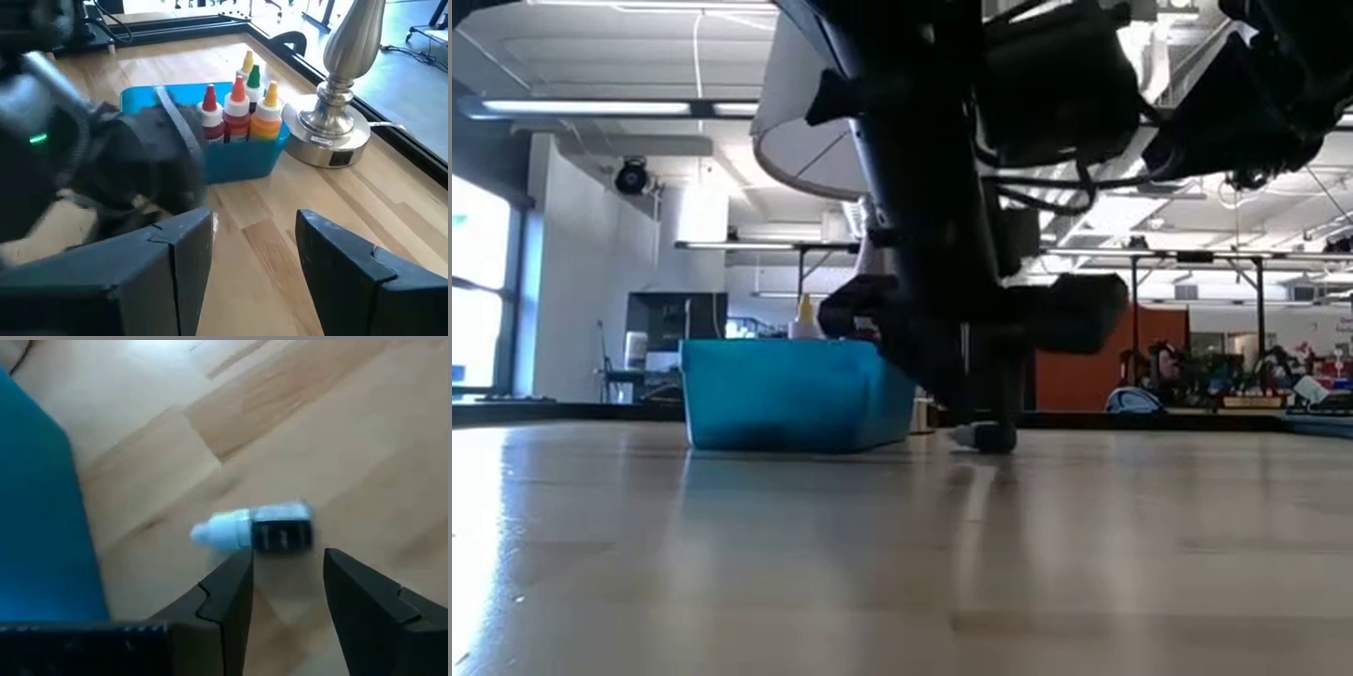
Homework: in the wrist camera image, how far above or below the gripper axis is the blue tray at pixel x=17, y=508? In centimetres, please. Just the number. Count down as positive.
-2.2
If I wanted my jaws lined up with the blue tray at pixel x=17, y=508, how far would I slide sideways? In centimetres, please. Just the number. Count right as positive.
-9.3
